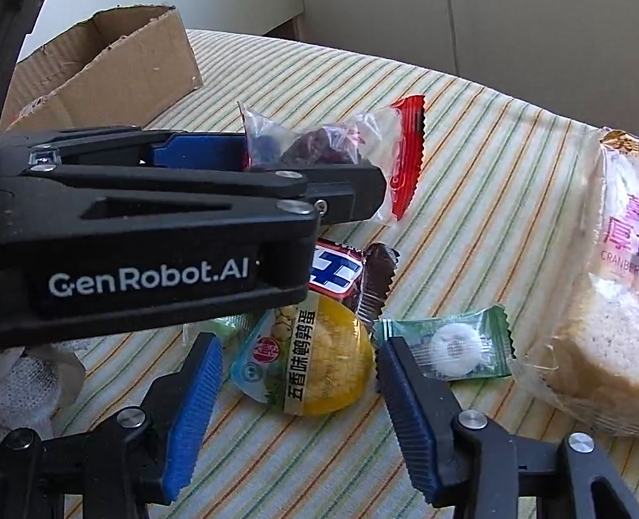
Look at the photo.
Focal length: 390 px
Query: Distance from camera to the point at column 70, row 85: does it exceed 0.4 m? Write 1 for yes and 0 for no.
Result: 0
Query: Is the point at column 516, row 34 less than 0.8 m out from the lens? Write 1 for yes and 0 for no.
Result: 1
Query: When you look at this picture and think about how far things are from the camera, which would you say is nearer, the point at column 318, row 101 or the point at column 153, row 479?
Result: point at column 153, row 479
